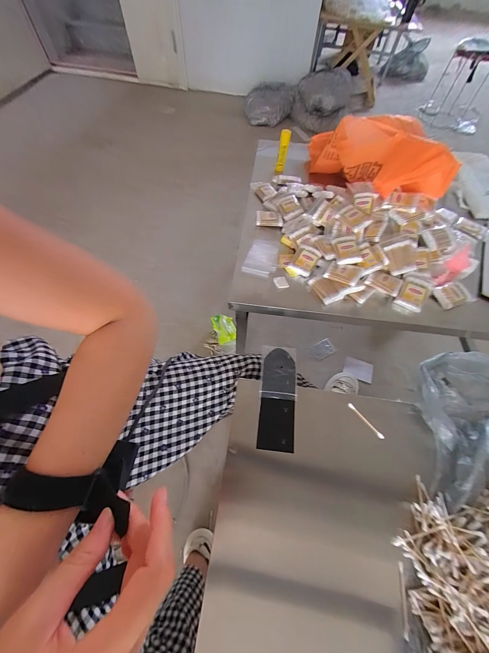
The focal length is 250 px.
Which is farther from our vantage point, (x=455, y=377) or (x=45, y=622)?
(x=455, y=377)

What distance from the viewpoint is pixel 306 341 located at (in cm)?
109.0

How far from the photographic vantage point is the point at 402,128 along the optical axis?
0.608 metres

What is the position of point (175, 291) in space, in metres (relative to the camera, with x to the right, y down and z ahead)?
(-0.318, -0.163, 1.160)

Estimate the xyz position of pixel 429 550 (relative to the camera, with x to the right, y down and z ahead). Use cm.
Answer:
(24.6, 29.8, 33.5)

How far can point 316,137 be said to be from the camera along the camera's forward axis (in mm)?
911

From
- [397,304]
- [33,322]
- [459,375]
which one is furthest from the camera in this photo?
[397,304]

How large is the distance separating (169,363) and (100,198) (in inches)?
68.13

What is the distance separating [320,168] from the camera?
0.853m

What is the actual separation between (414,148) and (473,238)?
329 mm

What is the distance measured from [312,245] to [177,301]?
27.59 inches

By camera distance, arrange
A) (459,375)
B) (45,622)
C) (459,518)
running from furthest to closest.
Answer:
1. (459,375)
2. (459,518)
3. (45,622)

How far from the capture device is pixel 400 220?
24.20 inches

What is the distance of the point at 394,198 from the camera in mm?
624

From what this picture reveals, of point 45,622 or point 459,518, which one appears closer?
point 45,622

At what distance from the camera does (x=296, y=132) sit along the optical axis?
90.51 inches

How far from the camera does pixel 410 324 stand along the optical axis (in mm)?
572

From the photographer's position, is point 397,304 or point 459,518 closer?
point 459,518

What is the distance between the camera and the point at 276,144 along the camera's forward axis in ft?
3.194

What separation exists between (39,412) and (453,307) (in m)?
0.796

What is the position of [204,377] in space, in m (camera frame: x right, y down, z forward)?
(-0.073, 0.094, 0.462)

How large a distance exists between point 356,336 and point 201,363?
84.7cm

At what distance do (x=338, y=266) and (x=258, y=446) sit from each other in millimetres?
425
